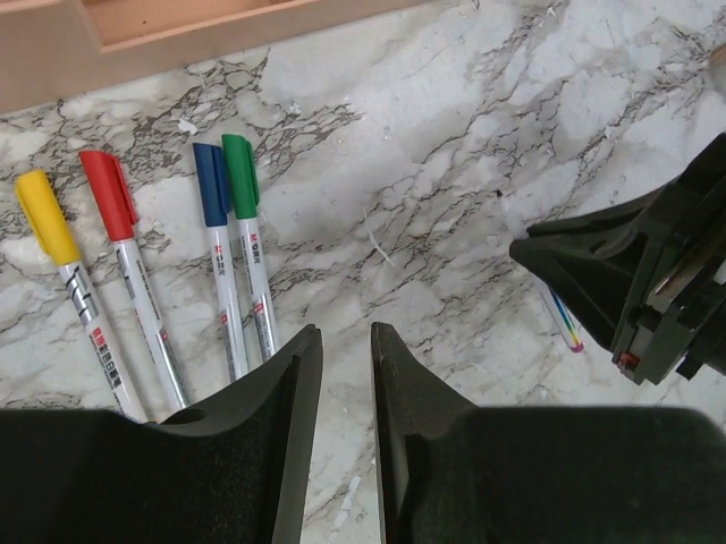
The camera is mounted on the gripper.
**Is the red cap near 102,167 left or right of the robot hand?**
left

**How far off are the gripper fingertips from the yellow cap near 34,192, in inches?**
6.0 inches

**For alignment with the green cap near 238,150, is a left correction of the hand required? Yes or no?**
yes

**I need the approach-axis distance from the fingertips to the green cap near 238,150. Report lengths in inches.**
4.2 inches

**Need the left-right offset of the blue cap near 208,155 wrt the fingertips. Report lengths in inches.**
2.7 inches to the left

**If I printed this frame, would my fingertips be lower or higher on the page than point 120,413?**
higher

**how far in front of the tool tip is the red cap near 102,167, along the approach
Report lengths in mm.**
84 millimeters

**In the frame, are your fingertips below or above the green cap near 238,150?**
below

